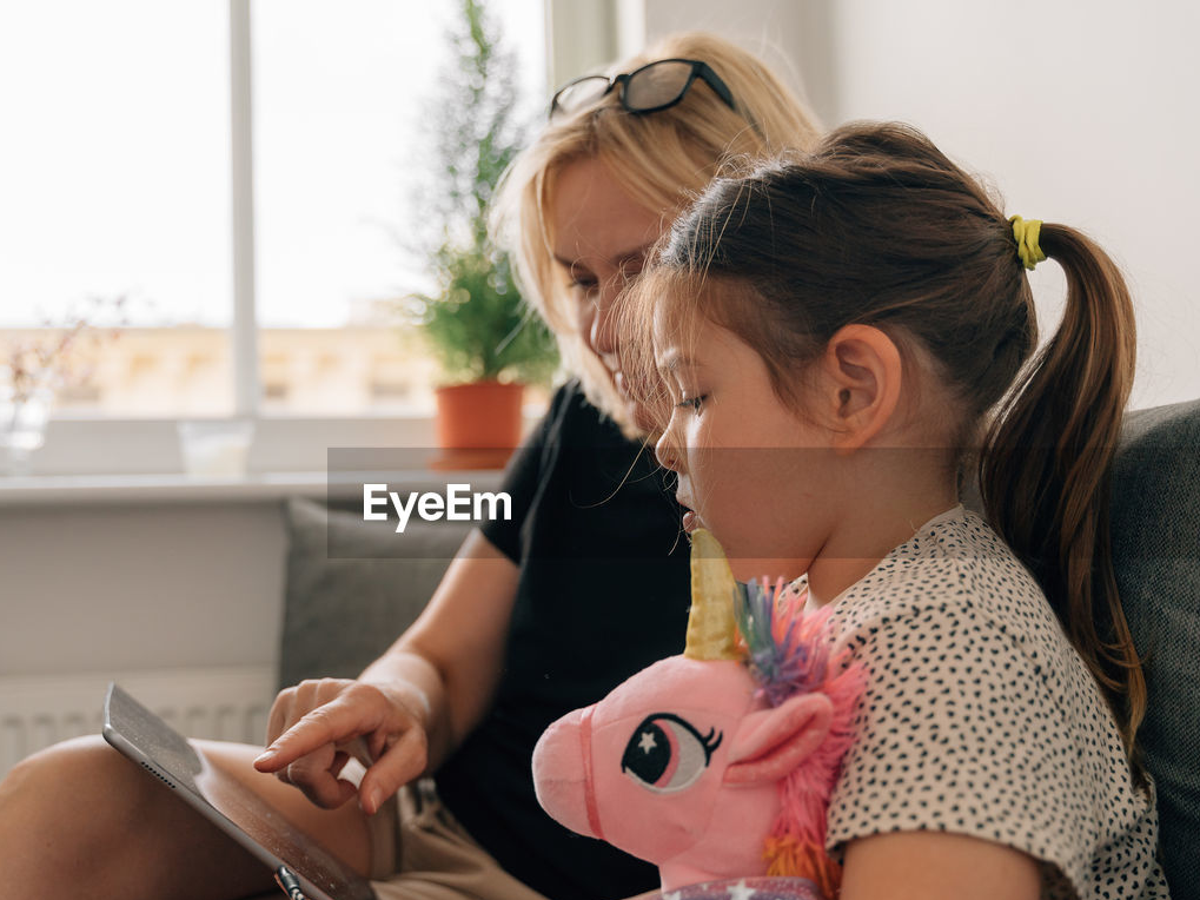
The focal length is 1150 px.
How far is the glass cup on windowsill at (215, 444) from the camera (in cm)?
182.4
